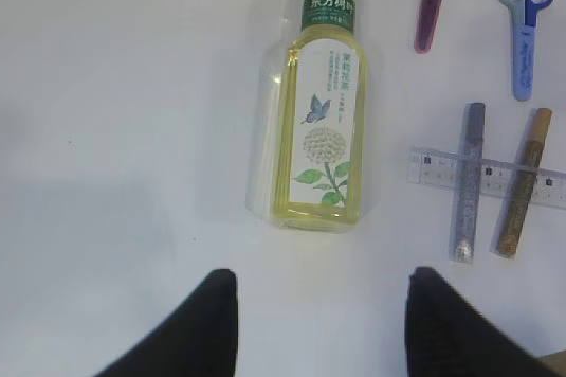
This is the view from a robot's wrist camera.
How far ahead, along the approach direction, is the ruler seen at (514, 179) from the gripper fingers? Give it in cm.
28.3 cm
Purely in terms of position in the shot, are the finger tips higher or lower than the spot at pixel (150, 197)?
lower
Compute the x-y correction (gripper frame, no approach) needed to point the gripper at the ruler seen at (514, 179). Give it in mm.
155 mm right, 85 mm down
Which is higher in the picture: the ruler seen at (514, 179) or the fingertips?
the ruler seen at (514, 179)
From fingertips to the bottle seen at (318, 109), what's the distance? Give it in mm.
239 mm
